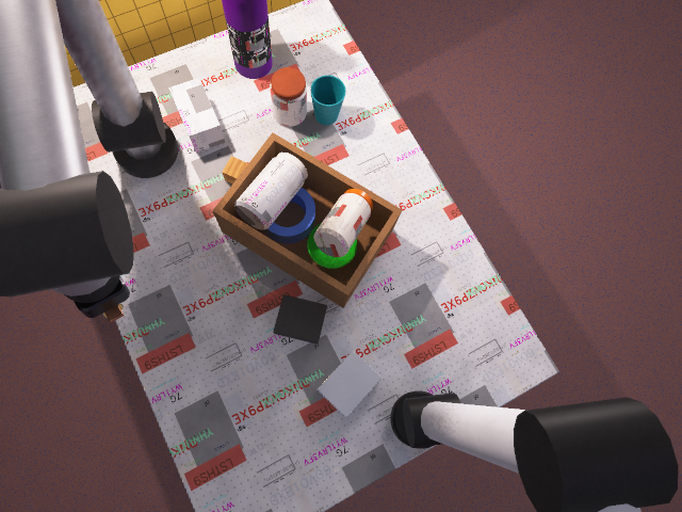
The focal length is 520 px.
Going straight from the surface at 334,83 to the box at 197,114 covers 29.7 cm.
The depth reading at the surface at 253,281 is 106.5 cm.
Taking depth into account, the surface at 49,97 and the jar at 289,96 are 62.4 cm apart.
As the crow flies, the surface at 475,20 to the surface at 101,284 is 206.4 cm.
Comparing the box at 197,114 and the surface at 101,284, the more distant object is the box at 197,114.
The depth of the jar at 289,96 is 106.4 cm.
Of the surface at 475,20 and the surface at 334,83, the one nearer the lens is the surface at 334,83.
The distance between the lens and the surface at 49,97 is 49.0 cm.
